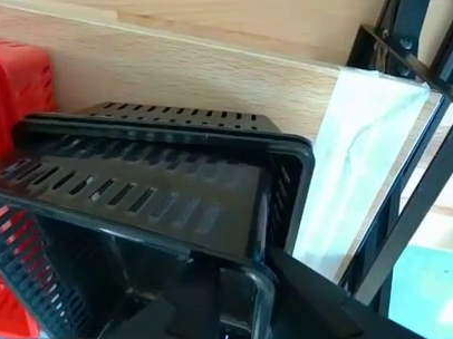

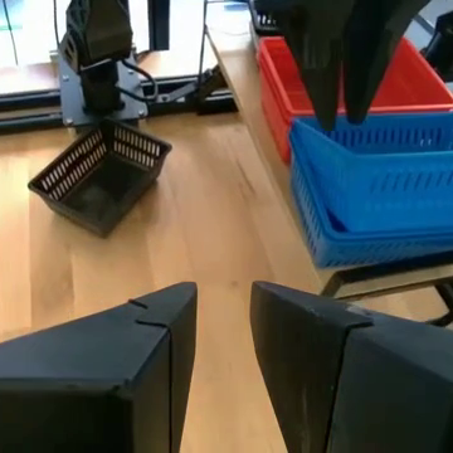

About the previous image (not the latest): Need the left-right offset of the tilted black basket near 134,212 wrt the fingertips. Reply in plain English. It's 3.2 centimetres left.
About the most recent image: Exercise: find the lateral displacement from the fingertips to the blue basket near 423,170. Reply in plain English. 14.2 centimetres right or so.
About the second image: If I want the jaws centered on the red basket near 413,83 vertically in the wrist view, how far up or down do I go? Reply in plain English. 5.5 centimetres up.
